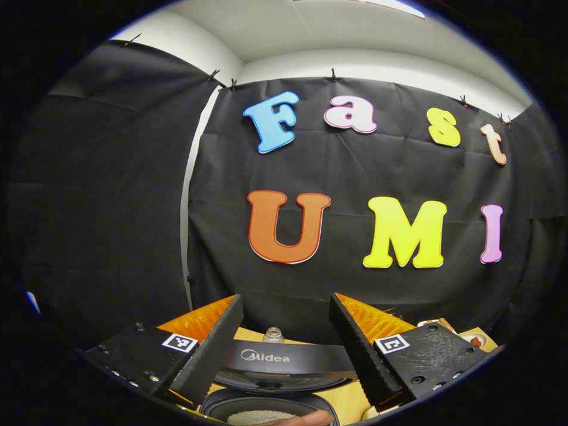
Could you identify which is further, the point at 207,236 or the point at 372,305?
the point at 207,236

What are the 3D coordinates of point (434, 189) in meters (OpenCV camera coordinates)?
(0.551, -0.101, 0.529)

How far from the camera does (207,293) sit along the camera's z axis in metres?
0.724

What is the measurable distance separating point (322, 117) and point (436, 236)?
2.259 feet

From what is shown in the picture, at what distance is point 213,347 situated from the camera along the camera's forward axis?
0.071 m

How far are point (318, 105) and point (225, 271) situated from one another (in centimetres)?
87.1

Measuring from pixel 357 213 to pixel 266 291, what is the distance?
0.455 meters

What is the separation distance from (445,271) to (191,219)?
1.040 metres

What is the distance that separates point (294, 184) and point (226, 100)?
66.6cm

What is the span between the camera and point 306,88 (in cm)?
70.3

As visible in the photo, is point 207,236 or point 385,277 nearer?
point 385,277

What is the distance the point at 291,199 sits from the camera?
26.32 inches

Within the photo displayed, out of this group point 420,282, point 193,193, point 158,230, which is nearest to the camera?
point 420,282

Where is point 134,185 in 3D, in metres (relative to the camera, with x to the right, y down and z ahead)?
(-0.549, -0.115, 0.524)

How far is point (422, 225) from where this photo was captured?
53.2 cm

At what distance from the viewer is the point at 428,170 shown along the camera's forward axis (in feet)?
1.771

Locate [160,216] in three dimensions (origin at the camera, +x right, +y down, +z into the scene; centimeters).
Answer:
(-49.3, 1.6, 63.9)

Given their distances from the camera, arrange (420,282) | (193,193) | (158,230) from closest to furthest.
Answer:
(420,282)
(158,230)
(193,193)

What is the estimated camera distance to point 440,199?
0.518 metres

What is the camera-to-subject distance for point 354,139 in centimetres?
63.3

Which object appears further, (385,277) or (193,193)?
(193,193)

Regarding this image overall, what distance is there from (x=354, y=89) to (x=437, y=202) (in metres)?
0.655

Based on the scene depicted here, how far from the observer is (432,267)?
498 mm
